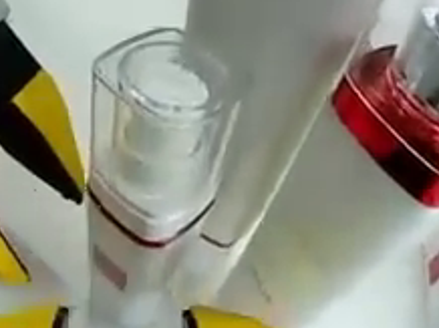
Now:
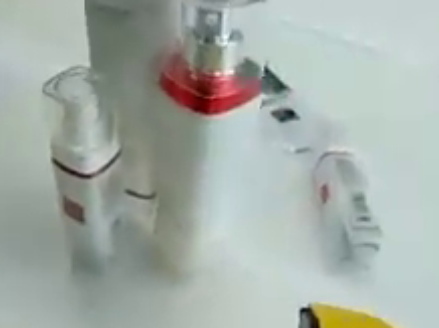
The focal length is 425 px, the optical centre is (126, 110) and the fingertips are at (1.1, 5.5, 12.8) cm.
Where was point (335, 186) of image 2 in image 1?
out of view
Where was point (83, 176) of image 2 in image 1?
[144, 242]
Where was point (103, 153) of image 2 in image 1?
[187, 209]
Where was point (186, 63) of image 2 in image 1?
[397, 77]
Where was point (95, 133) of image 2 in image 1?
[184, 174]
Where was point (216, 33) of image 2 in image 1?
out of view
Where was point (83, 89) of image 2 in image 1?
[185, 92]
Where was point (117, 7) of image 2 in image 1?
out of view
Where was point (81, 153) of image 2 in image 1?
[149, 207]
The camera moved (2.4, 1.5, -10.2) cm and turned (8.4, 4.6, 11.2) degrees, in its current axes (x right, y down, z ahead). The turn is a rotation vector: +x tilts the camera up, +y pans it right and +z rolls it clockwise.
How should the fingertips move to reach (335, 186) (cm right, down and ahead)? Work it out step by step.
Match in image 1: out of view, so can't triangulate
Estimated depth ≈ 25.6 cm
Right of the camera ≈ 13.9 cm
Down from the camera ≈ 5.1 cm
Offset = (right, down, depth) - fingertips = (13.9, 5.1, 25.6) - (1.1, 5.5, 12.8) = (12.8, -0.4, 12.8) cm
Between the fingers? no
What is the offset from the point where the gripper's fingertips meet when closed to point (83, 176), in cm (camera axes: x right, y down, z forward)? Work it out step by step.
Match in image 1: (144, 242)
Lens distortion: small
Corrected for the turn = (144, 242) rotated by (-8.4, -4.6, -11.2) degrees = (143, 310)
Parallax in y = 310 - 176 = 134 px
Pixels from centre = 310 - 110 = 200 px
Depth = (focal length × move down - pixels from centre × move ahead) / parallax = (425 × 1.5 - 200 × (-10.2)) / 134 = (637.5 - (-2040)) / 134 = 2677.5 / 134 = 20.0 cm
Right of the camera = (x - centre x) × depth / focal length = (83 - 126) × 20.0 / 425 = -2.0 cm
Down from the camera = (y - centre y) × depth / focal length = (176 - 110) × 20.0 / 425 = 3.1 cm
Offset = (right, down, depth) - fingertips = (-2.0, 3.1, 20.0) - (1.1, 5.5, 12.8) = (-3.1, -2.4, 7.2) cm
Between the fingers? no
